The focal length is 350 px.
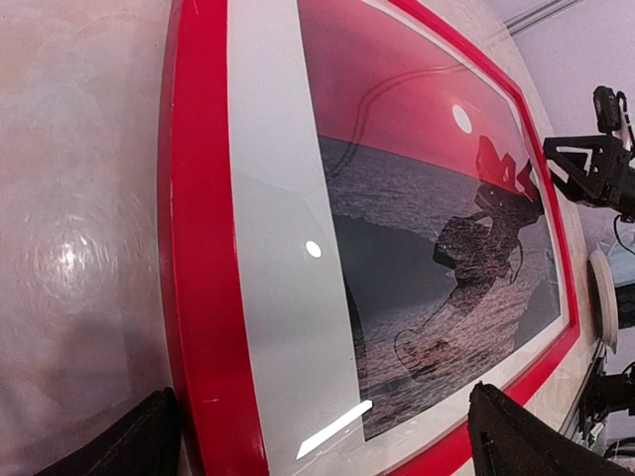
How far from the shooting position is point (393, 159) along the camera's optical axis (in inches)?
7.47

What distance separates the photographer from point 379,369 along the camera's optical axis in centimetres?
14.9

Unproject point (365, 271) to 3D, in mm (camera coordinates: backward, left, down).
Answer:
(-157, -21, 15)

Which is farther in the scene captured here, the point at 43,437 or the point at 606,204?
the point at 606,204

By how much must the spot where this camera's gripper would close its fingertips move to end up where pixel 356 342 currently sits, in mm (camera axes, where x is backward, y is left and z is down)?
(-50, -15, -6)

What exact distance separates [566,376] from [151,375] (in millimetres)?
444

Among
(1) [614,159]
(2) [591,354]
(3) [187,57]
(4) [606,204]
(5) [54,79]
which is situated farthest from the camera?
(2) [591,354]

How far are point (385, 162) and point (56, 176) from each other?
6.13 inches

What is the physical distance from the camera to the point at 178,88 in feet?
0.363

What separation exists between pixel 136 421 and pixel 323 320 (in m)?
0.082

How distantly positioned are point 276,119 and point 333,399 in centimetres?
12.0

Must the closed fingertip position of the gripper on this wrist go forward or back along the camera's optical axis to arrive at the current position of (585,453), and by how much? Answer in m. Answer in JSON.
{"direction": "back", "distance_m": 0.046}

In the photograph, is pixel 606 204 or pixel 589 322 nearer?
pixel 606 204

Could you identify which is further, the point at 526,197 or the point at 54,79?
the point at 526,197

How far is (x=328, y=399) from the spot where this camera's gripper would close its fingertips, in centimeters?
3.7

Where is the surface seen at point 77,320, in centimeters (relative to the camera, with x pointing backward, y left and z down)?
(-8.5, 7.1, 2.4)

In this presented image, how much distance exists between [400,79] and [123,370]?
228 mm

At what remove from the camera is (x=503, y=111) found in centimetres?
33.6

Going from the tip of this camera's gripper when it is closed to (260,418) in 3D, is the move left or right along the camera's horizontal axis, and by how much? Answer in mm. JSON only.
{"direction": "left", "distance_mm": 21}

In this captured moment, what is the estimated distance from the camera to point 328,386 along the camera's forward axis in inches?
5.14

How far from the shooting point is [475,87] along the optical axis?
0.303 metres

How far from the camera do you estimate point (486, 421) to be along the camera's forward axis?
0.264 ft

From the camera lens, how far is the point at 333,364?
0.135 metres

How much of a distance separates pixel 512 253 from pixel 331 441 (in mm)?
217

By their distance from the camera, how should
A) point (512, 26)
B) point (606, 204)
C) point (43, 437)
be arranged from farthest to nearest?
1. point (512, 26)
2. point (606, 204)
3. point (43, 437)

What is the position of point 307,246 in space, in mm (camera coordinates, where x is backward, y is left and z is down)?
(-141, 5, 3)

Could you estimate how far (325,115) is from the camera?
0.167 m
